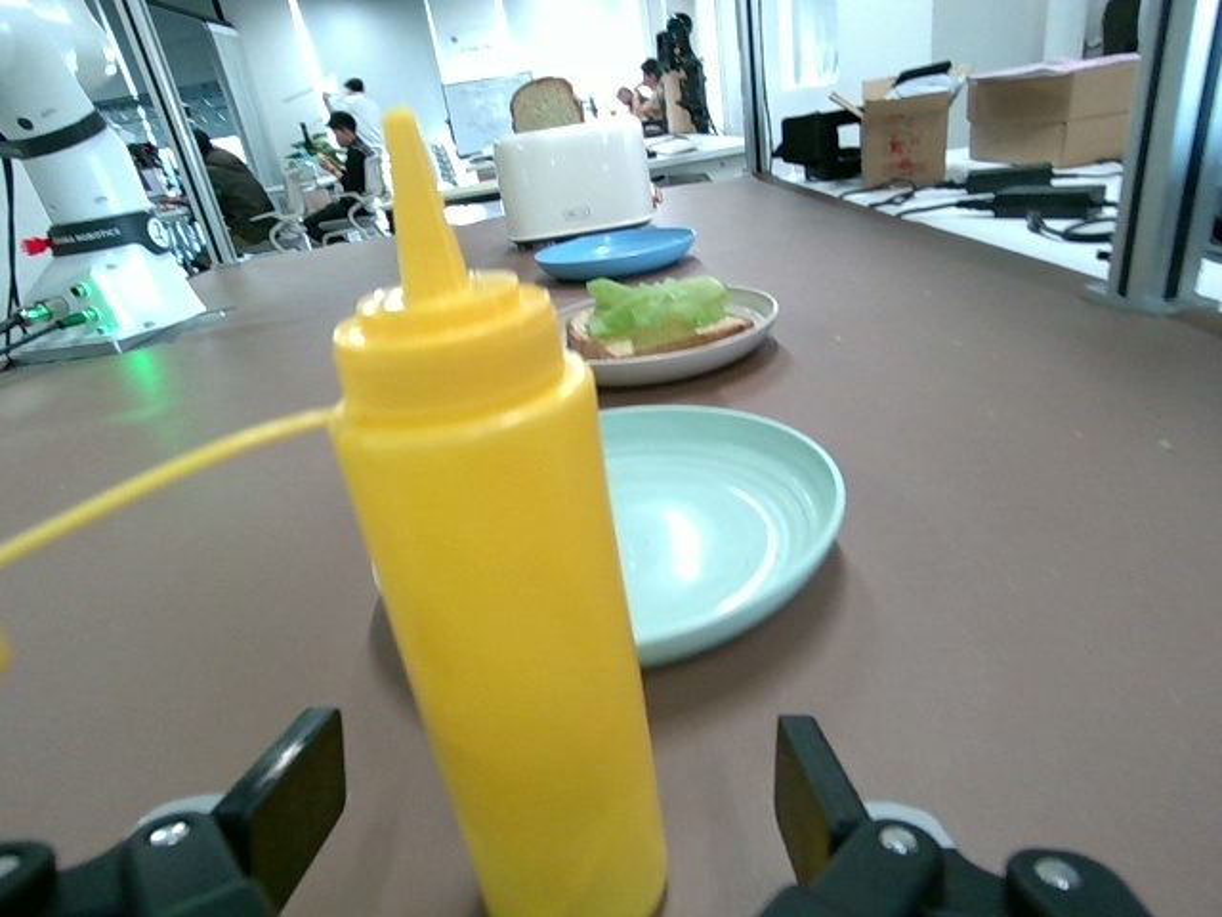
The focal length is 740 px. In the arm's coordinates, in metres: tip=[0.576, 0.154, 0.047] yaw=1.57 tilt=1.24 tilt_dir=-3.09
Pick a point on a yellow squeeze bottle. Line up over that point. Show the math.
Yellow squeeze bottle: at (468, 444)
Going straight down, the gripper lands at: (566, 730)
Gap right in the picture ≈ 0.000 m
Gap up in the picture ≈ -0.019 m (measured parallel to the ground, though from here the point appears above the landing spot)
Picture right, in the arm's axes = (cos(yaw), sin(yaw)) = (cos(1.57), sin(1.57)) = (0.001, 1.000)
Picture up, in the arm's axes = (-sin(yaw), cos(yaw)) = (-1.000, 0.001)
Move = gap right × picture right + gap up × picture up = 0.000 × (0.001, 1.000) + (-0.019) × (-1.000, 0.001) = (0.019, 0.000) m
New position = tip + move = (0.576, 0.154) + (0.019, 0.000) = (0.595, 0.154) m
Length of the move = √(0.019² + 0.000²) = 0.019 m
Lined up to begin with (within 0.02 m)? 0.019 < 0.02, so yes
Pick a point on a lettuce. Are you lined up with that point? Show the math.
Lettuce: at (652, 314)
Going straight down, the gripper lands at: (566, 730)
Gap right in the picture ≈ 0.040 m
Gap up in the picture ≈ 0.391 m
Picture right, in the arm's axes = (cos(yaw), sin(yaw)) = (cos(1.57), sin(1.57)) = (0.001, 1.000)
Picture up, in the arm's axes = (-sin(yaw), cos(yaw)) = (-1.000, 0.001)
Move = gap right × picture right + gap up × picture up = 0.040 × (0.001, 1.000) + 0.391 × (-1.000, 0.001) = (-0.391, 0.040) m
New position = tip + move = (0.576, 0.154) + (-0.391, 0.040) = (0.185, 0.194) m
Length of the move = √((-0.391)² + 0.040²) = 0.393 m
Lined up (within 0.02 m)? 0.393 ≥ 0.02, so no
